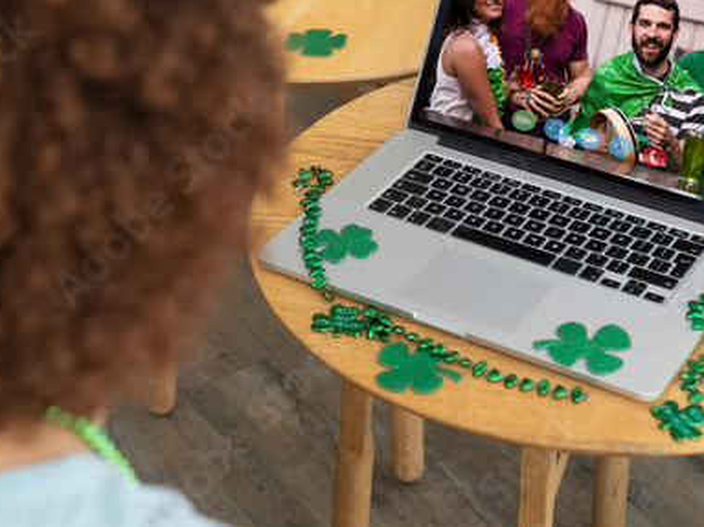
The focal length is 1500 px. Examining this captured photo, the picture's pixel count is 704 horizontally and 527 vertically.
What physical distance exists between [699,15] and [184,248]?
80 centimetres

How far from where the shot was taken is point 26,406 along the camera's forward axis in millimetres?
637

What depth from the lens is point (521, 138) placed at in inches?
56.6

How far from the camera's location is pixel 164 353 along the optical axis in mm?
672

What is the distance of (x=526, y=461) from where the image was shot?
1.31 metres

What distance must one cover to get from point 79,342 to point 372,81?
3.52 feet

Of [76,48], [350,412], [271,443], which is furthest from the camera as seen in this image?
[271,443]

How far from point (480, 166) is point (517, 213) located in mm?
83

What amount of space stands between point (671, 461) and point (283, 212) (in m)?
0.78

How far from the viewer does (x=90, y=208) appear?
0.60 metres

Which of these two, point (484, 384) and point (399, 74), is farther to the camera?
point (399, 74)

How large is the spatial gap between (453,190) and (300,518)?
0.62m

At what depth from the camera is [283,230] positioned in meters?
1.38

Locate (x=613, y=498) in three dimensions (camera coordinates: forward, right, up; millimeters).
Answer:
(1759, 303, -273)

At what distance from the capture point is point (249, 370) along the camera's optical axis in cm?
209

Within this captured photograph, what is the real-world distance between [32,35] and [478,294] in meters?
0.77

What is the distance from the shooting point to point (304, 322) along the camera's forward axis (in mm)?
1296

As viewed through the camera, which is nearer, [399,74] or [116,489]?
[116,489]

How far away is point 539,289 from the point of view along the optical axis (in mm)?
1307

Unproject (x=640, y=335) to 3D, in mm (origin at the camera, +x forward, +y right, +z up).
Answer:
(1260, 242, -60)

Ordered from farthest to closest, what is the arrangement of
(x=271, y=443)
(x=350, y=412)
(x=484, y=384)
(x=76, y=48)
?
1. (x=271, y=443)
2. (x=350, y=412)
3. (x=484, y=384)
4. (x=76, y=48)

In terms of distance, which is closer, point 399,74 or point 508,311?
point 508,311

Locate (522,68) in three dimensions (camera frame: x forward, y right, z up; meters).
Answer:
(1.41, 0.16, 0.18)
